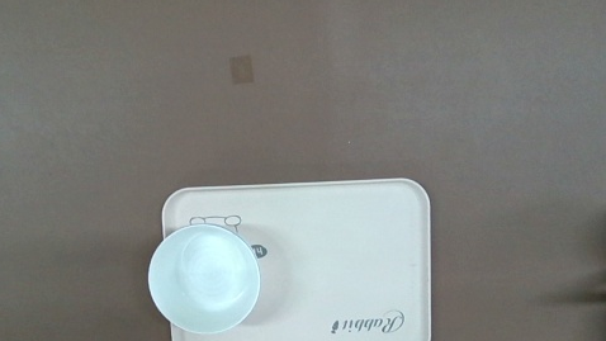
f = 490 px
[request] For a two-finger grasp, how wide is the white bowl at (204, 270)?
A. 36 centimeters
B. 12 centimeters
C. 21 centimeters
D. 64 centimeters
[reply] B. 12 centimeters
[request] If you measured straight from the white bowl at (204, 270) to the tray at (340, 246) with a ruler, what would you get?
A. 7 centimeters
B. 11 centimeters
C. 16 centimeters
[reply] C. 16 centimeters
